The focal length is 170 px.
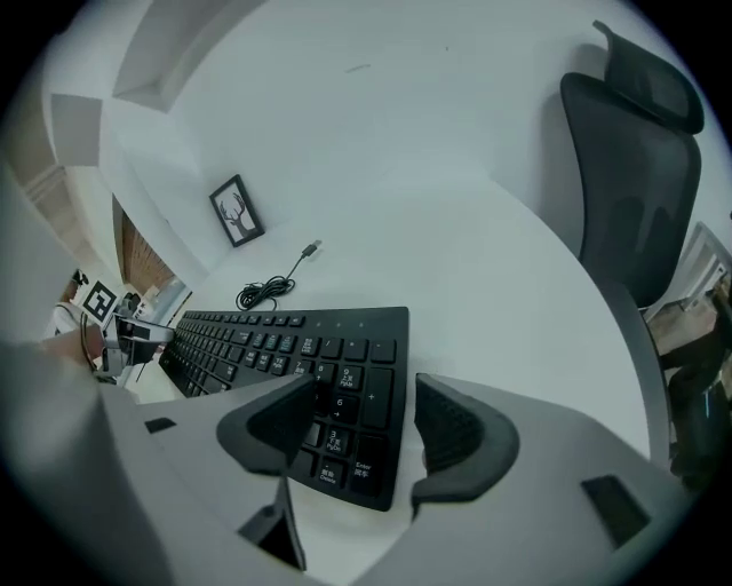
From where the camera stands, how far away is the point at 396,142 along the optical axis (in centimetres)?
29.8

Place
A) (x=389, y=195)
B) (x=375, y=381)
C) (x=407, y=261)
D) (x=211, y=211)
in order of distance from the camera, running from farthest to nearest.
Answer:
1. (x=211, y=211)
2. (x=389, y=195)
3. (x=407, y=261)
4. (x=375, y=381)

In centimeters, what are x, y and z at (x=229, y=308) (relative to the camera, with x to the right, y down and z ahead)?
(-23.4, 3.5, 25.3)

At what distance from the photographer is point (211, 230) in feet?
1.479

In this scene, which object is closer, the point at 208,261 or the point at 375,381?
the point at 375,381

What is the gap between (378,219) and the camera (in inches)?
11.47

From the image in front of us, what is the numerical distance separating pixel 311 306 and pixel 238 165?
19.94 inches

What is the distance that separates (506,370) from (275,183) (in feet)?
1.901

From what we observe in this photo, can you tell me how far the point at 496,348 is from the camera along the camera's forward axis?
4.18 inches

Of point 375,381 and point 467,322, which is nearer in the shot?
point 375,381

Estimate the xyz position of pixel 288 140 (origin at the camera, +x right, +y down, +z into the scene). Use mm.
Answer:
(-181, -350, 316)

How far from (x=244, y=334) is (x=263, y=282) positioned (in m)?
0.161

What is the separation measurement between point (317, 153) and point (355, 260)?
31.4cm

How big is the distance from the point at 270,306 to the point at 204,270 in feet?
1.601

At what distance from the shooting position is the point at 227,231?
1.606 ft

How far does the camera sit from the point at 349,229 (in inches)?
11.72

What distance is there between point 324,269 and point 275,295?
77 millimetres

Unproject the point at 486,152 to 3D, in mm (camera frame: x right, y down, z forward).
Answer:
(257, -287, 265)

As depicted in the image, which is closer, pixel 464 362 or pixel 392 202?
pixel 464 362

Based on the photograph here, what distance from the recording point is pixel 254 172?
1.250 ft

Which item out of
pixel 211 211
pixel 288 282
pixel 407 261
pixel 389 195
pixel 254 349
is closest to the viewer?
pixel 254 349

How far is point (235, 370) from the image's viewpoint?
0.391 ft

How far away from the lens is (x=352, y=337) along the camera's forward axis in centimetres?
11.0
